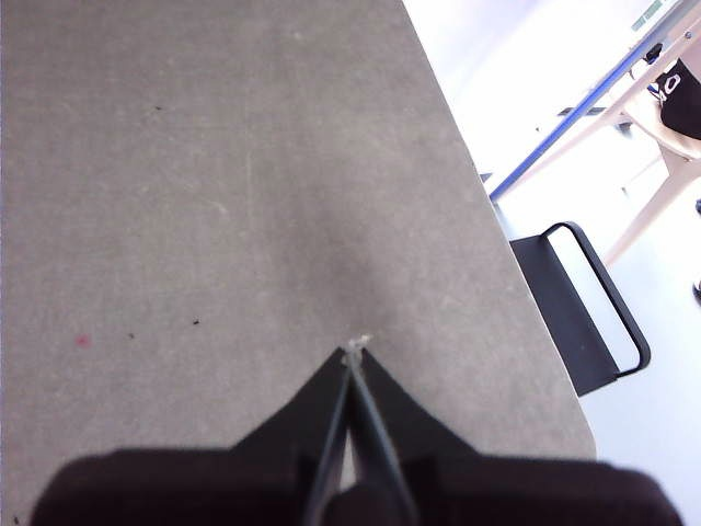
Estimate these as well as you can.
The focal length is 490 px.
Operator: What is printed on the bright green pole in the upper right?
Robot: The pole in the upper right is blue, not green, and no printing can be made out on it.
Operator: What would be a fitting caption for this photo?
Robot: A robot gripper hovers over a bare, grey-brown surface with a bright floor beyond its edge.
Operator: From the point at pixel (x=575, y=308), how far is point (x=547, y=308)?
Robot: The vector from the point at pixel (x=575, y=308) to point (x=547, y=308) has a length of 79 millimeters.
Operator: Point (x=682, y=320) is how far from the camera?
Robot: The depth at point (x=682, y=320) is 1857 millimeters.
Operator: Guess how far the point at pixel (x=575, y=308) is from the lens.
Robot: From the look of it, the point at pixel (x=575, y=308) is 1135 millimeters from the camera.
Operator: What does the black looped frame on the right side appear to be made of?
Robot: Metal, possibly painted
